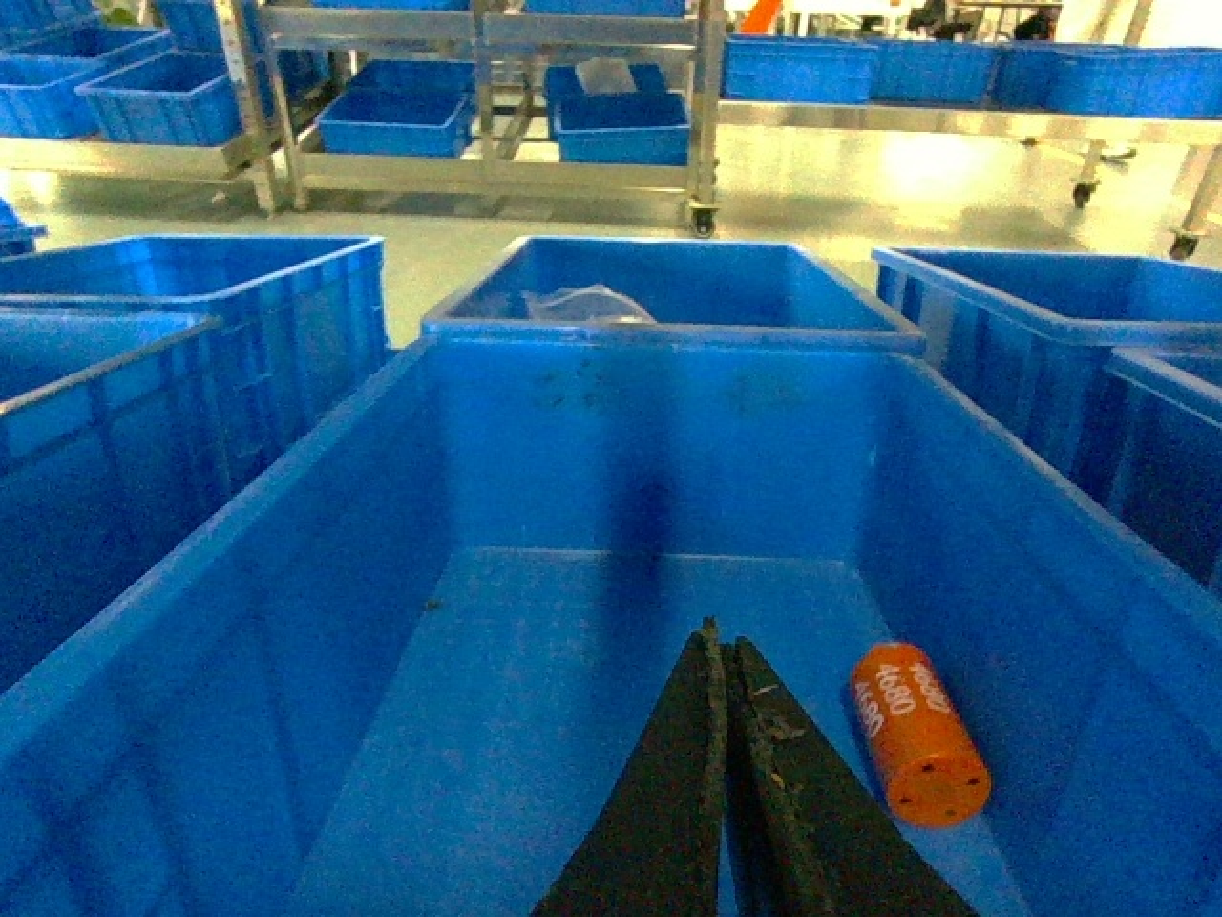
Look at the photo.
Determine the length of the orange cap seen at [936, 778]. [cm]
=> About 8.6 cm
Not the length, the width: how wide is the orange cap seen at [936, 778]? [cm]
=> About 4.2 cm
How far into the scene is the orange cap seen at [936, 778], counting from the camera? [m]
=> About 0.328 m
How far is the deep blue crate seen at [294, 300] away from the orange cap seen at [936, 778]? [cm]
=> About 64.6 cm
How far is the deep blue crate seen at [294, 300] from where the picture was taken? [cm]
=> About 70.3 cm
